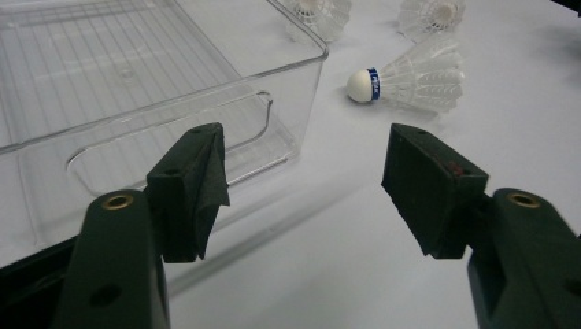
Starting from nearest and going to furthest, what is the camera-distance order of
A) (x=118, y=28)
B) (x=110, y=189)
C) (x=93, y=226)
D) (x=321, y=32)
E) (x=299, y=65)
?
(x=93, y=226), (x=299, y=65), (x=110, y=189), (x=118, y=28), (x=321, y=32)

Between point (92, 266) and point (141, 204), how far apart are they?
19 millimetres

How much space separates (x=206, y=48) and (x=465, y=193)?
0.249 m

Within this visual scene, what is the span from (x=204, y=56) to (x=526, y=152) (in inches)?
11.00

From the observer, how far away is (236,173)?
19.0cm

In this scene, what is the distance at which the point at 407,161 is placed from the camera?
3.77 inches

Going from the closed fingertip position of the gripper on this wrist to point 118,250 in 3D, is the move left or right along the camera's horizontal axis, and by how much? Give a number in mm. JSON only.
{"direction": "left", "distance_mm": 39}

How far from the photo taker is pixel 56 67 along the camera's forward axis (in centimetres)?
22.2

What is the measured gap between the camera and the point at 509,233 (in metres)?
0.064

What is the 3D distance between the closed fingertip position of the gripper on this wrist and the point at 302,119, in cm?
7.0

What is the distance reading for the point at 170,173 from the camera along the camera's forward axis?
77mm

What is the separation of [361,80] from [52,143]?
0.649 feet

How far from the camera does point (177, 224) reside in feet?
0.255

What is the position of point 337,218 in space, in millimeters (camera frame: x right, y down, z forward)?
(29, 33, 181)

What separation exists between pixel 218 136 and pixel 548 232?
0.303 feet

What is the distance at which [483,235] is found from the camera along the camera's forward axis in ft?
0.246

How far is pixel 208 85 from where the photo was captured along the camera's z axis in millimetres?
235

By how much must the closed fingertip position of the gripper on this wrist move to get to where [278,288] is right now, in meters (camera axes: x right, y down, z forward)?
(-0.011, 0.068, 0.046)

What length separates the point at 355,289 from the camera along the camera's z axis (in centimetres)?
15.8

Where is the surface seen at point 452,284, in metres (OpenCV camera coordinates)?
(0.091, 0.067, 0.166)

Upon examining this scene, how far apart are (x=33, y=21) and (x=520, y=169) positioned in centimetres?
41.4

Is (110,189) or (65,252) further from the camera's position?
(110,189)

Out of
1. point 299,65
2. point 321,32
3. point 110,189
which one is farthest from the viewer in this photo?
point 321,32

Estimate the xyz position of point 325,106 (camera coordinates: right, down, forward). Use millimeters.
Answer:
(28, -48, 241)

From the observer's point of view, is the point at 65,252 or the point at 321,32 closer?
the point at 65,252

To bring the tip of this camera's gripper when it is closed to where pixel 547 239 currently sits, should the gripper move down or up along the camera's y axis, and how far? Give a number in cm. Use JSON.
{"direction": "down", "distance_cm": 2.0}
